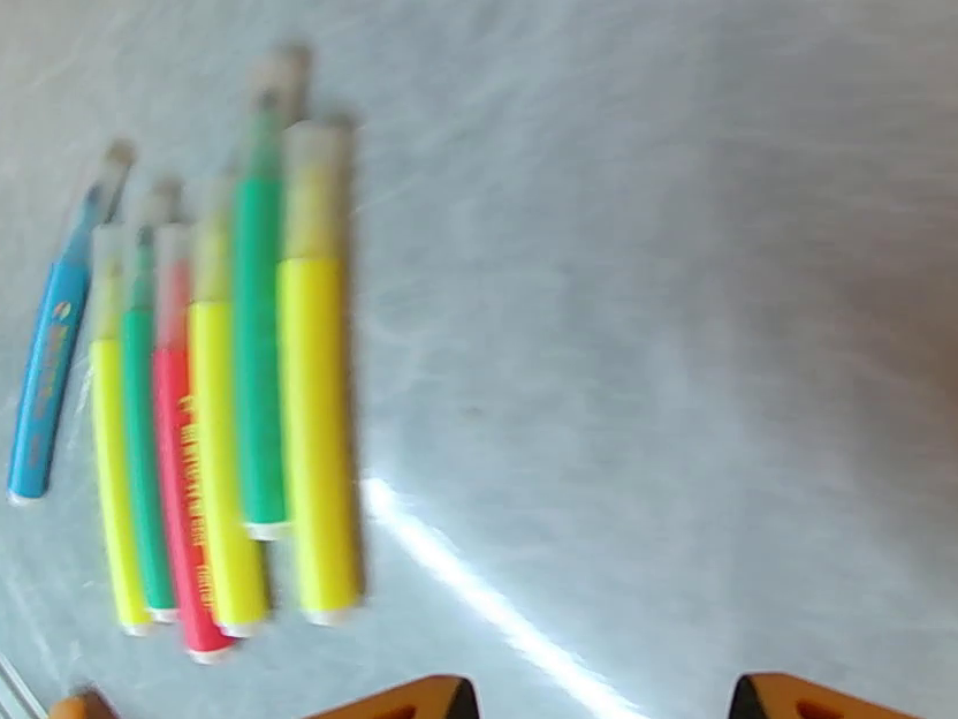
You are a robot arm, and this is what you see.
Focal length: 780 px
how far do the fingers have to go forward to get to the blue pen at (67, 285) 13.3 centimeters along the approach axis.
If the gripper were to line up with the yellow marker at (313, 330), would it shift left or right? Left!
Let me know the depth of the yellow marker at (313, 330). Looks like 19.1 centimeters.
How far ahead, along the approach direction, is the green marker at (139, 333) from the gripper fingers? The green marker at (139, 333): 11.6 centimeters.
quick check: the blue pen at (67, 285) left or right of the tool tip Hmm, left.
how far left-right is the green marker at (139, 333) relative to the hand Approximately 13.3 centimeters left.
